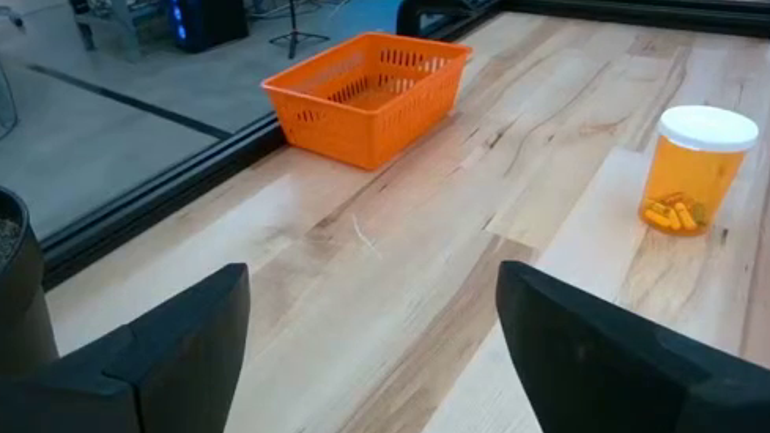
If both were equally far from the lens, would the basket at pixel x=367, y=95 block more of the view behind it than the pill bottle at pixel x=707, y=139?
yes
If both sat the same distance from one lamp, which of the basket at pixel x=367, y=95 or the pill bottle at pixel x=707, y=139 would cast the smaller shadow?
the pill bottle
